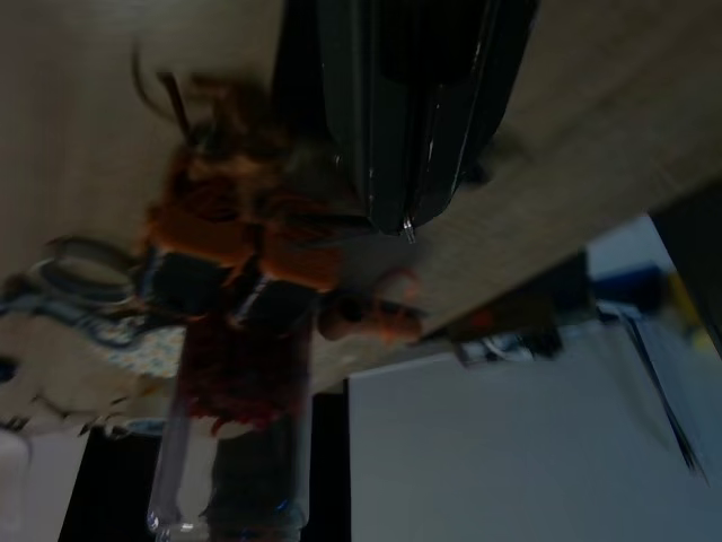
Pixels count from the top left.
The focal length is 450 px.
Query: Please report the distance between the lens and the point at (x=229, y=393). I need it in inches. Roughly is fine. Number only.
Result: 15
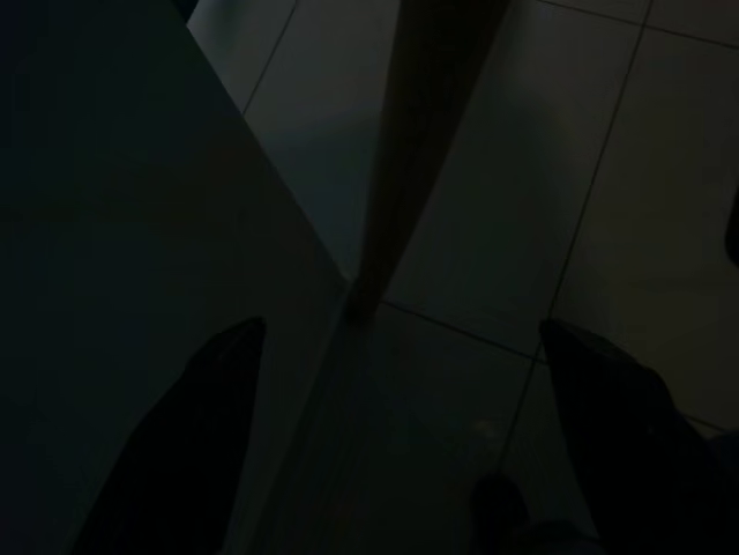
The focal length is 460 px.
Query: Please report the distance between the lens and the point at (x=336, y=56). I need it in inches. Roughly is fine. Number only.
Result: 33
